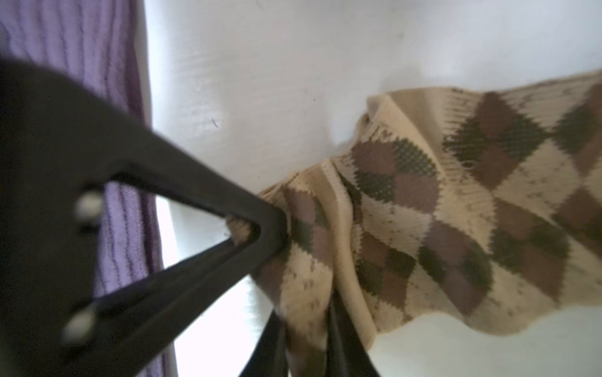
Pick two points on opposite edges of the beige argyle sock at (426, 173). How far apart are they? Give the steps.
Physical size ≈ 9.3 cm
Edges: (409, 89), (456, 318)
Size in the image = sqrt((456 - 409)^2 + (318 - 89)^2) = 234 px
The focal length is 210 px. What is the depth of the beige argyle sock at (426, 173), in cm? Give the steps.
Distance = focal length * physical size / size in the image = 210 * 9.3 / 234 = 8.3 cm
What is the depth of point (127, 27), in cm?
11.0
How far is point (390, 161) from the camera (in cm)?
8.5
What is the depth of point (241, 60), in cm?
10.6
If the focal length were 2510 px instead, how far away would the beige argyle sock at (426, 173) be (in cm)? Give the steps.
Distance = focal length * physical size / size in the image = 2510 * 9.3 / 234 = 99.8 cm
